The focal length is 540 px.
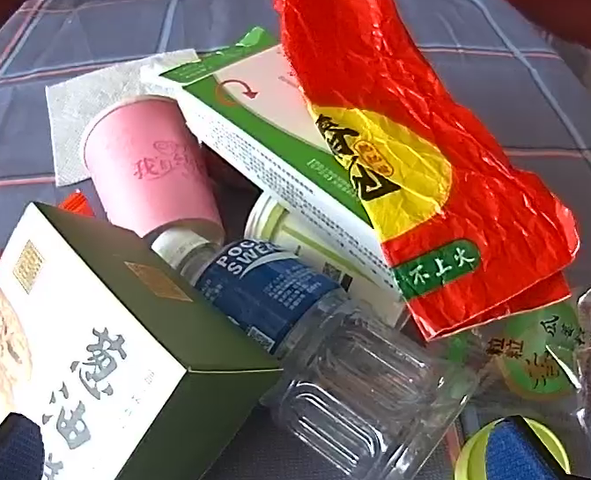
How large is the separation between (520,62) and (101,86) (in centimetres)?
37.7

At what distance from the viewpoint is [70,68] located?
0.45m

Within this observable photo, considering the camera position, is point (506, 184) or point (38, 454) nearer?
point (38, 454)

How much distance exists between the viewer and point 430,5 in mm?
535

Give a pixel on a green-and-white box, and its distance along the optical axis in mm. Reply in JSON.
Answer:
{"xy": [110, 379], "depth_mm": 154}

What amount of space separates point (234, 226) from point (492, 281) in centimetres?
16.8

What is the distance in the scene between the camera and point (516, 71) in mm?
451

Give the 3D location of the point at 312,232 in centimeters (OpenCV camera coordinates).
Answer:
(0.8, -0.3, 25.3)

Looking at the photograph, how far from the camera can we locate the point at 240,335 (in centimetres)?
20.0

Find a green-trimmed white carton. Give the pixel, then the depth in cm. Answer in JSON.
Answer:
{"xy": [269, 132], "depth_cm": 23.6}

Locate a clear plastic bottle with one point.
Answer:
(330, 370)

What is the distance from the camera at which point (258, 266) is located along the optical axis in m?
0.22

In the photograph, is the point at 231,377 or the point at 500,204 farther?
the point at 500,204

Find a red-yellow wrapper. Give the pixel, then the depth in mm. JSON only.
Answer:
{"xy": [410, 141], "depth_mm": 225}

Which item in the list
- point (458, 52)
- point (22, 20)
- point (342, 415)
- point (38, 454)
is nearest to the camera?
point (38, 454)

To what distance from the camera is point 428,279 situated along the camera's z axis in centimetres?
19.6

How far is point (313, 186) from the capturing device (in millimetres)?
221

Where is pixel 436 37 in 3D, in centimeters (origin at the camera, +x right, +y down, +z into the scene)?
(13.7, -19.6, 48.6)

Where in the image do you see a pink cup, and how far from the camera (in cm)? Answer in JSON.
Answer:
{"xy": [150, 172], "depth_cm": 26.7}

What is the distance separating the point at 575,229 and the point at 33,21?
1.908ft

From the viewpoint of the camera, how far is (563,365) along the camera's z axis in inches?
9.06

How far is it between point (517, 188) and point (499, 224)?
0.02 m
